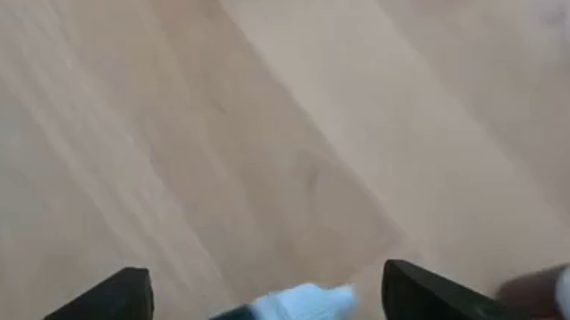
Q: Compare the point at [129, 5] with the point at [40, 108]: which one is closer to the camera?
A: The point at [40, 108]
Q: Is the point at [316, 11] less than 300 mm from the camera? Return a boolean.
A: True
Q: If I'm looking through this camera, how far away is the point at [431, 314]?
A: 88 mm
Q: The point at [171, 190] — depth?
A: 130 mm
Q: What's the camera depth reading for the point at [411, 180]?
A: 145 mm
